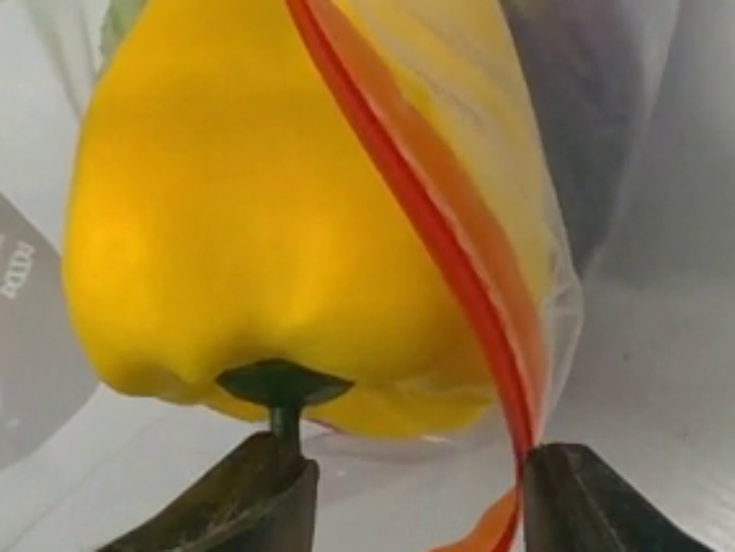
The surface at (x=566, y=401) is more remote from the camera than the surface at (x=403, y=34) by 144 mm.
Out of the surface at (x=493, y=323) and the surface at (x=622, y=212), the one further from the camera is the surface at (x=622, y=212).
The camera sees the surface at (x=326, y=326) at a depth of 149 mm.
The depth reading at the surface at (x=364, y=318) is 149 mm.
